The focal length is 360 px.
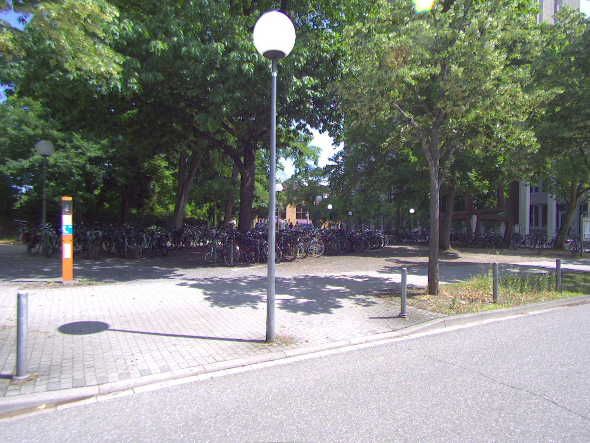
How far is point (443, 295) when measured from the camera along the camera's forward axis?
742 cm

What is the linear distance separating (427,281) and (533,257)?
40.0ft

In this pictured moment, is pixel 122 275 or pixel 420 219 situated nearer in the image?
pixel 122 275

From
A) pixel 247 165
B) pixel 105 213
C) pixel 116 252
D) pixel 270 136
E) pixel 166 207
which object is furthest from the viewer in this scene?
pixel 166 207

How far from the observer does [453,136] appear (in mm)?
8223

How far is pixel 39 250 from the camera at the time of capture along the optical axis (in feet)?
41.1

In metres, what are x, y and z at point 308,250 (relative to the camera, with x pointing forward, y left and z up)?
(15.37, -0.53, -1.18)

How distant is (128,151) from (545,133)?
71.3 feet

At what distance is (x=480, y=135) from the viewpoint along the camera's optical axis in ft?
31.9

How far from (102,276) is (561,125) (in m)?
13.5

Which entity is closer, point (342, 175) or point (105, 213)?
point (105, 213)

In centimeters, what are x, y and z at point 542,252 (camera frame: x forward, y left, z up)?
(2044, -1359, -163)

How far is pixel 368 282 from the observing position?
28.4ft

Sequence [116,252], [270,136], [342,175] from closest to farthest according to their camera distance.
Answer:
[270,136]
[116,252]
[342,175]

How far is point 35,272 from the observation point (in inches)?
315

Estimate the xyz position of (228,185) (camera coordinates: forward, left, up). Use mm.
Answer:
(30418, 5645, 2925)

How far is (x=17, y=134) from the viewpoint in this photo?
19689 mm

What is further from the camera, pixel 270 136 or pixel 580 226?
pixel 580 226

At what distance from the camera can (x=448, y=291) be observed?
7789 millimetres

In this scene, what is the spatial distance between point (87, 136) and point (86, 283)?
17747mm

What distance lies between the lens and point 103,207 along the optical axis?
106 feet

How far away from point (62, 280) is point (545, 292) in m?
10.7

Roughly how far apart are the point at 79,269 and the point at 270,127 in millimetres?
6953
